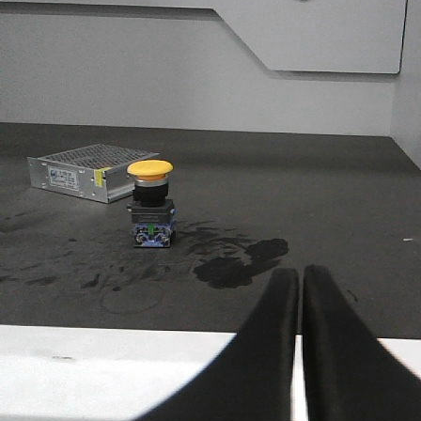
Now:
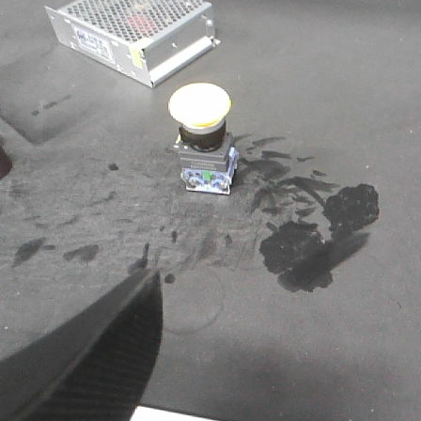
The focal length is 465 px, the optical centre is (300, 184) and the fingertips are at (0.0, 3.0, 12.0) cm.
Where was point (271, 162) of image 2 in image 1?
[203, 231]
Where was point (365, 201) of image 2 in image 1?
[277, 246]
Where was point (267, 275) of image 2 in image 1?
[198, 282]
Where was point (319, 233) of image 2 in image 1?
[241, 261]
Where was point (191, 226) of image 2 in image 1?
[136, 263]
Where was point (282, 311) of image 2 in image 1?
[210, 298]
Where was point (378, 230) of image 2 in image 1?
[287, 258]
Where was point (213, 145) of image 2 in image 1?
[158, 200]
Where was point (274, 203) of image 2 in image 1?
[206, 250]
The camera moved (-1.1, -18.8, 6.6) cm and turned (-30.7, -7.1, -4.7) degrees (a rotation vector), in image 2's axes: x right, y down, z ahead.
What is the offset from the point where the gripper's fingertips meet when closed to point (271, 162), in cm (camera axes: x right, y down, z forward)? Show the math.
Match in image 1: (203, 231)
Lens distortion: small
Corrected for the turn = (203, 231) rotated by (30.7, 7.1, 4.7) degrees = (264, -37)
Shift in y = -37 - 162 = -199 px
Pixels from centre = -37 - 184 = -221 px
Depth = (focal length · move down - pixels from centre · move ahead) / shift = (465 · (-18.8) - (-221) · 6.6) / (-199) = (-8742 - (-1458.6)) / (-199) = -7283.4 / (-199) = 36.6 cm
Right of the camera = (x - centre x) · depth / focal length = (271 - 300) · 36.6 / 465 = -2.3 cm
Down from the camera = (y - centre y) · depth / focal length = (162 - 184) · 36.6 / 465 = -1.7 cm
From the fingertips = (right, down, depth) - fingertips = (-2.3, -1.7, 36.6) - (0.0, 3.0, 12.0) = (-2.3, -4.7, 24.6) cm
Between the fingers? no
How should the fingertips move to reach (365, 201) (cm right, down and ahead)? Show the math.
Match in image 1: (277, 246)
Lens distortion: small
Corrected for the turn = (277, 246) rotated by (30.7, 7.1, 4.7) degrees = (342, -14)
Shift in y = -14 - 201 = -215 px
Pixels from centre = -14 - 184 = -198 px
Depth = (focal length · move down - pixels from centre · move ahead) / shift = (465 · (-18.8) - (-198) · 6.6) / (-215) = (-8742 - (-1306.8)) / (-215) = -7435.2 / (-215) = 34.6 cm
Right of the camera = (x - centre x) · depth / focal length = (365 - 300) · 34.6 / 465 = 4.8 cm
Down from the camera = (y - centre y) · depth / focal length = (201 - 184) · 34.6 / 465 = 1.3 cm
From the fingertips = (right, down, depth) - fingertips = (4.8, 1.3, 34.6) - (0.0, 3.0, 12.0) = (4.8, -1.7, 22.6) cm
Between the fingers? no
